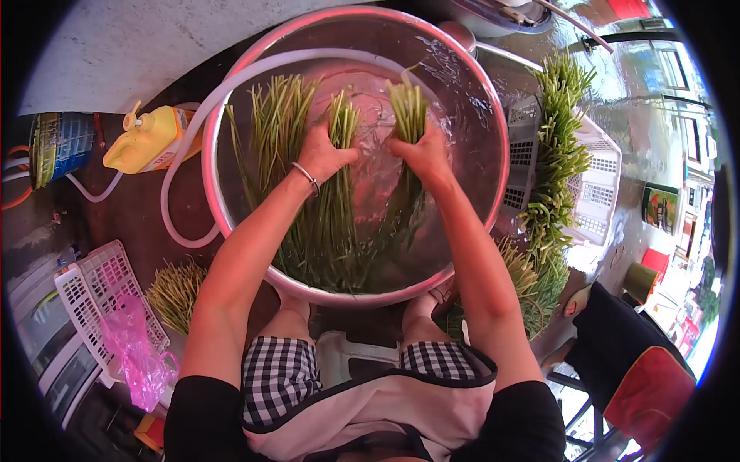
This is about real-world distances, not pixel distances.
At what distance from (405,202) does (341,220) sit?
0.378 ft

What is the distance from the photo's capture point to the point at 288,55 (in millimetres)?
310

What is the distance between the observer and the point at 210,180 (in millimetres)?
357

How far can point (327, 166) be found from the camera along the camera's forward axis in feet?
1.079

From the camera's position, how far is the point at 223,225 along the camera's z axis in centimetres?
37.4

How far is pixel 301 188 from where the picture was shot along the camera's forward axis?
12.45 inches

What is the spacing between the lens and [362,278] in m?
0.446

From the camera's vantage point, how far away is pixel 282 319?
415 mm

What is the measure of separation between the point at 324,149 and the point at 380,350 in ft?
1.842

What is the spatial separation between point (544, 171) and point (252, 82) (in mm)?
568

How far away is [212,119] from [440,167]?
39.1 cm

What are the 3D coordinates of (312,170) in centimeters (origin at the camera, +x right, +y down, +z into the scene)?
(-7.4, -7.6, 31.9)

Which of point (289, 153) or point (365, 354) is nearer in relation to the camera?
point (289, 153)

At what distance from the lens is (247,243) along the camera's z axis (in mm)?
267

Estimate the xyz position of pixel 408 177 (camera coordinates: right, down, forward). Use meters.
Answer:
(0.070, -0.080, 0.384)

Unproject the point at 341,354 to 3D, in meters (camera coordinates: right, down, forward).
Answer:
(-0.068, 0.353, 0.582)

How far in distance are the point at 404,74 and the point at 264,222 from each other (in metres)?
0.294

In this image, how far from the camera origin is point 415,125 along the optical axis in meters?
0.335

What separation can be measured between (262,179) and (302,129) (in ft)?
0.353
